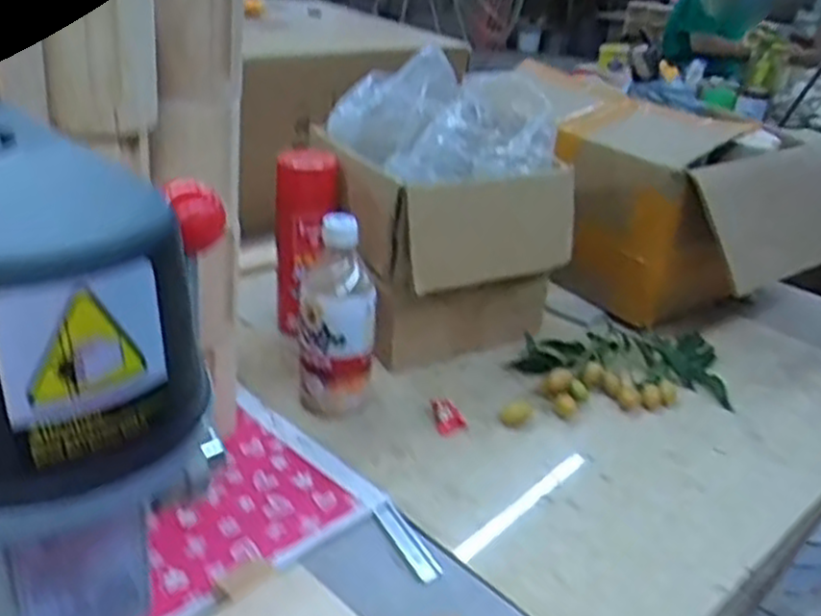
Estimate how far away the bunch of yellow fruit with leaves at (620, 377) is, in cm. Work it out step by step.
Opposite edges: (506, 367), (715, 358)
Physical span ~ 22.0 cm
Span in pixels = sqrt((715 - 506)**2 + (367 - 358)**2) = 209 px
Focal length ~ 770 px
Distance = focal length * physical span / span in pixels = 770 * 22.0 / 209 = 81.1 cm
